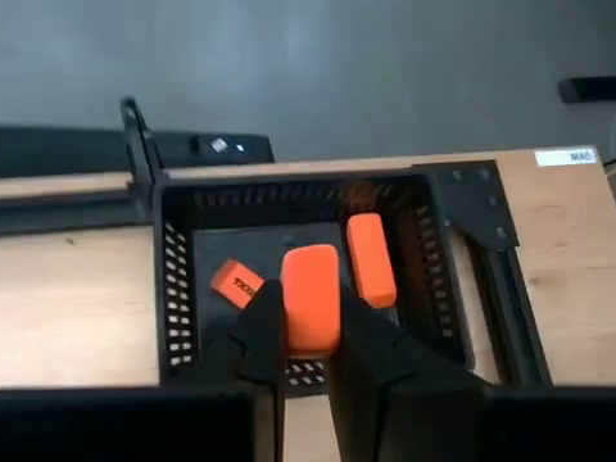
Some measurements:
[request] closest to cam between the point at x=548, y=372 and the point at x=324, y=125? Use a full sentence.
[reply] In the comparison between the point at x=548, y=372 and the point at x=324, y=125, the closer to the camera is the point at x=548, y=372.
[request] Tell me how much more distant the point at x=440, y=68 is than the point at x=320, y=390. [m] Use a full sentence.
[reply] Taking the point at x=320, y=390 as the reference, the point at x=440, y=68 is farther away by 1.121 m.
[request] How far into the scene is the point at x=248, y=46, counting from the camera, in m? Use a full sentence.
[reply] Seen from the camera, the point at x=248, y=46 lies at a depth of 1.229 m.
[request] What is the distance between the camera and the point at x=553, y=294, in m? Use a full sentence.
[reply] The camera sees the point at x=553, y=294 at a depth of 0.290 m.
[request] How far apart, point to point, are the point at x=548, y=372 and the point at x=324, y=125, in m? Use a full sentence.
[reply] The segment joining the point at x=548, y=372 and the point at x=324, y=125 has a length of 1.016 m.
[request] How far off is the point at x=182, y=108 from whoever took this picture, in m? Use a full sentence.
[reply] In camera coordinates, the point at x=182, y=108 has a depth of 1.137 m.
